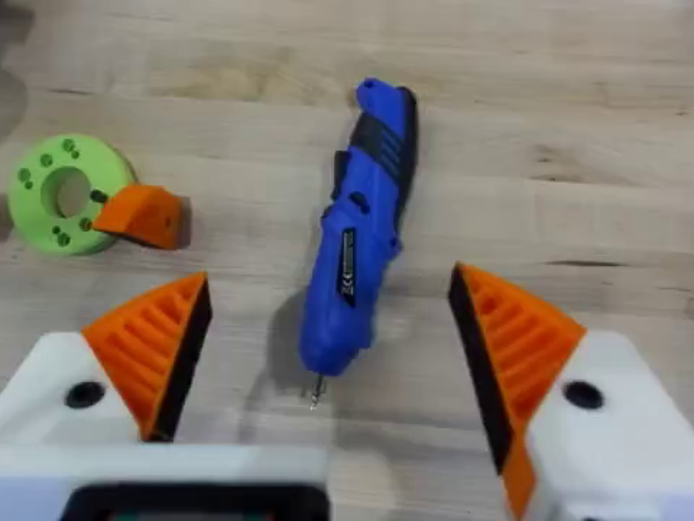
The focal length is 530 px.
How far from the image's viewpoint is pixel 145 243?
34.7cm

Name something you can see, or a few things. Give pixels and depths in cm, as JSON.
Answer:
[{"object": "bright blue screwdriver", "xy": [356, 238], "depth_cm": 34.5}]

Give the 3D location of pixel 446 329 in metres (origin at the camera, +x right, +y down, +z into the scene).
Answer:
(0.070, 0.049, 0.381)

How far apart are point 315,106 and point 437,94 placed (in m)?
0.092

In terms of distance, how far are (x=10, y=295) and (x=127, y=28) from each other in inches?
8.86

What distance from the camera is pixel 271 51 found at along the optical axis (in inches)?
15.86

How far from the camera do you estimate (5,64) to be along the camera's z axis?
0.401 m

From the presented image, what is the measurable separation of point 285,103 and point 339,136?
4.9 centimetres

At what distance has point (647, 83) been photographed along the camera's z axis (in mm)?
401

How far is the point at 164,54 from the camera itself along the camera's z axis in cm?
40.2

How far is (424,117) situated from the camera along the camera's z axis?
0.398 meters

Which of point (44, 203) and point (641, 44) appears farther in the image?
point (641, 44)

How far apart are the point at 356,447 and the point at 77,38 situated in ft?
1.241

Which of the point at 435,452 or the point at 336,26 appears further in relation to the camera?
the point at 336,26

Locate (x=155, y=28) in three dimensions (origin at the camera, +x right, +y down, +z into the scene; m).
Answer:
(-0.151, -0.183, 0.405)

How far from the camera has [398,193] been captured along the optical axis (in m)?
0.359

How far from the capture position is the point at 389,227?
354 millimetres

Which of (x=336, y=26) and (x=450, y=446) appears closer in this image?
(x=450, y=446)
